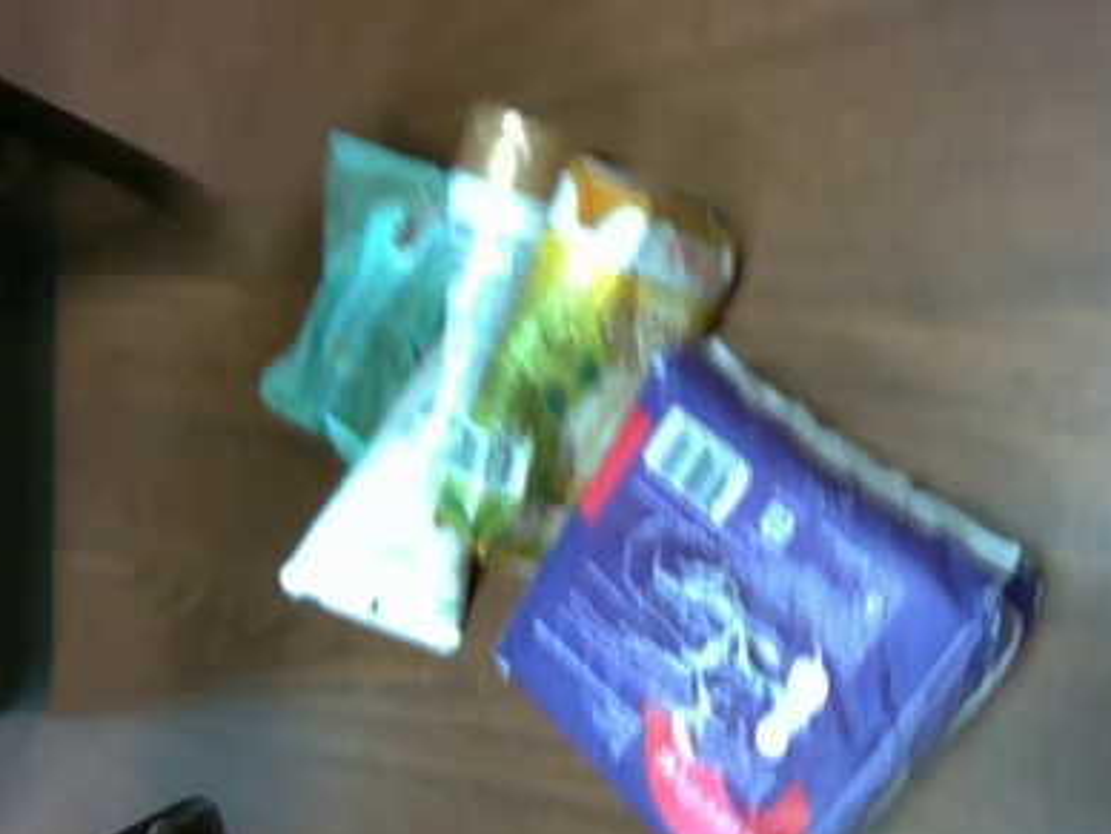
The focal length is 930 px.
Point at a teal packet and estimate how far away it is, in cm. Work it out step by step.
Pixel: (330, 385)
Edges: (327, 439), (407, 158)
Span in pixels = √((407 - 327)² + (439 - 158)²) = 292 px
True span ≈ 12.2 cm
Depth = focal length × true span / span in pixels = 930 × 12.2 / 292 = 38.9 cm
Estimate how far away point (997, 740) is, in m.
0.281
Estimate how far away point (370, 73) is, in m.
0.429
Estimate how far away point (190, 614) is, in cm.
50.2
